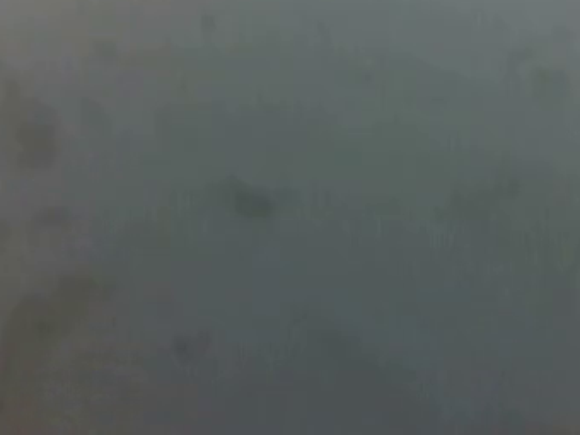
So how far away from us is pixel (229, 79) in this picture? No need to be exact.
13 in

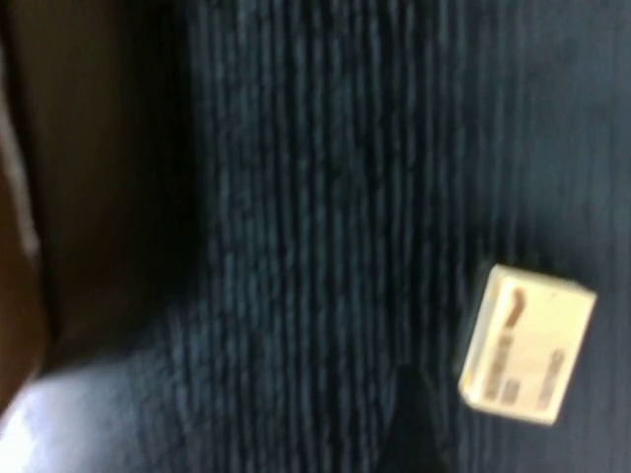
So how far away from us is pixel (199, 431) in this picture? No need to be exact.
6 in

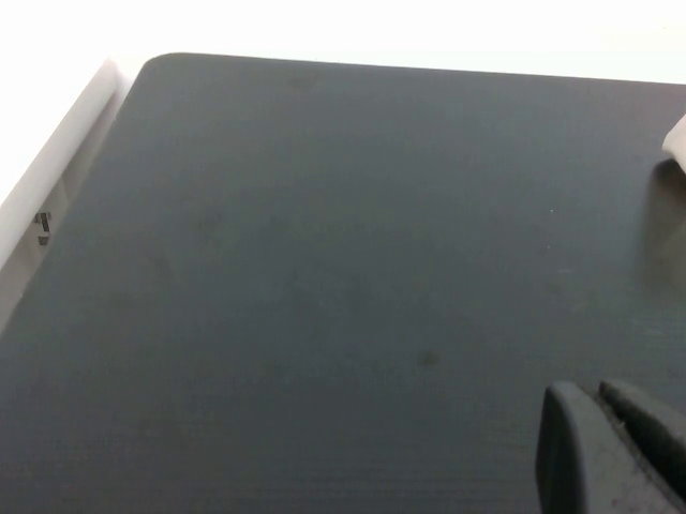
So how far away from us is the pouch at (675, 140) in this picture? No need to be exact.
19 in

